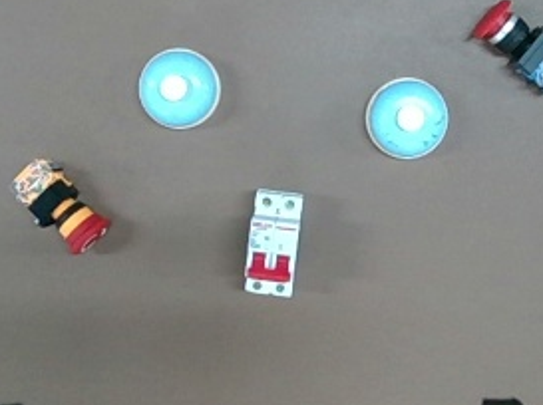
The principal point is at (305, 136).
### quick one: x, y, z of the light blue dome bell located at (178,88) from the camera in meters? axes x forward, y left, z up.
(0.580, 0.096, 0.036)

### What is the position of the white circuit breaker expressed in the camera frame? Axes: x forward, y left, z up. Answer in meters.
(0.568, 0.022, -0.063)

